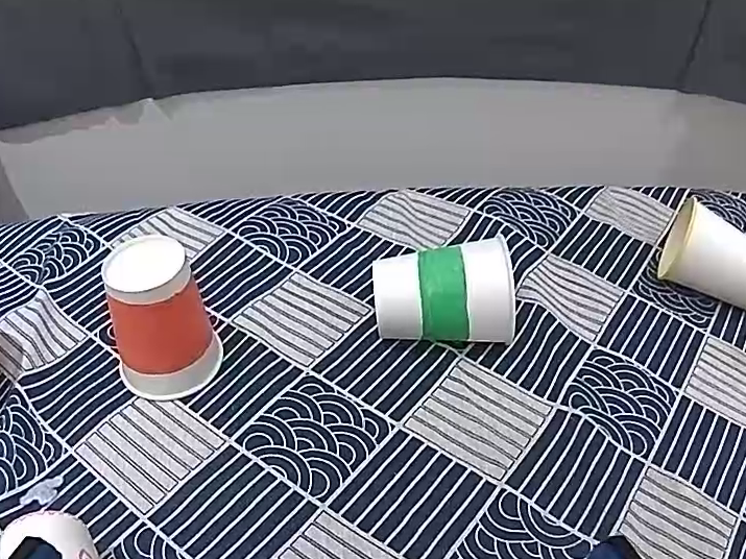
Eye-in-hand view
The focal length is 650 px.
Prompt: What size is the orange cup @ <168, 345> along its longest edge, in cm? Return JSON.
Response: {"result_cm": 10.8}

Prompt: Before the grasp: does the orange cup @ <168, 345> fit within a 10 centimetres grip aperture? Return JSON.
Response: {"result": true}

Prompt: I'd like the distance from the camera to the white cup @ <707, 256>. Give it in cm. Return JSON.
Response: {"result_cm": 42.9}

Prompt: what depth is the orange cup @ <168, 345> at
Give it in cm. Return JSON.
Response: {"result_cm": 39.4}

